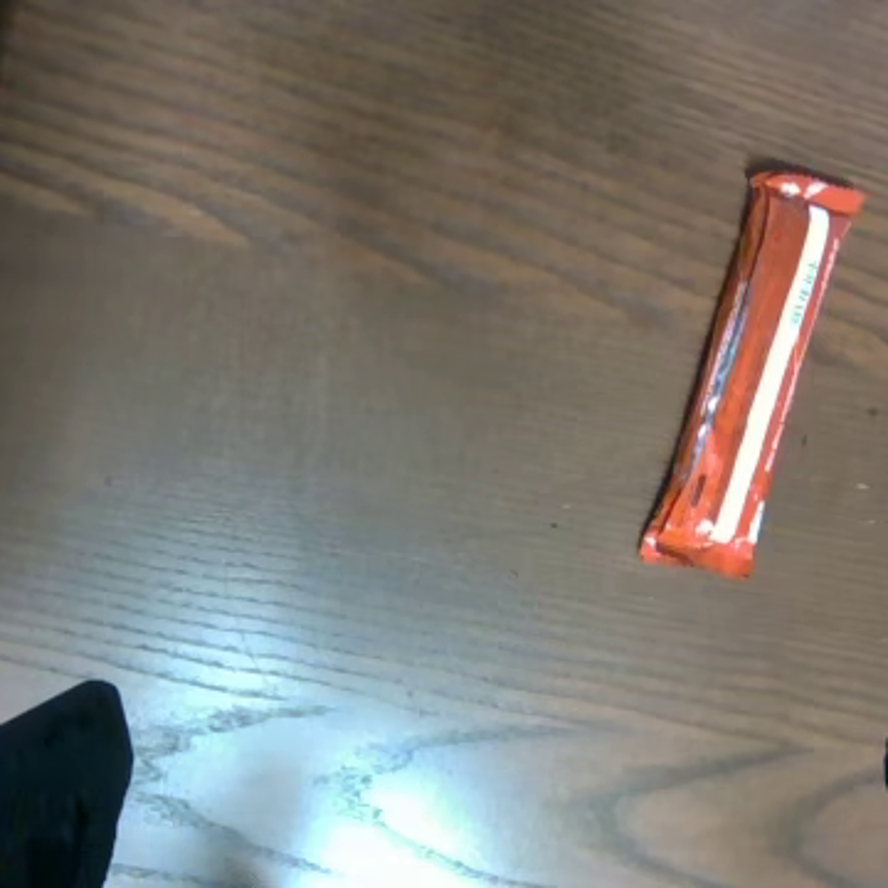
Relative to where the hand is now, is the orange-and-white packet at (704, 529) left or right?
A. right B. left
A
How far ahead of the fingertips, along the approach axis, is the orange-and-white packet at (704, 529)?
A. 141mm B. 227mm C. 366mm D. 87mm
B
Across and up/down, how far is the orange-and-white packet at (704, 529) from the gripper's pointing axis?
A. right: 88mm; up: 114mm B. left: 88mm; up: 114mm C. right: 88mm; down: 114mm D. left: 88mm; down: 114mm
C
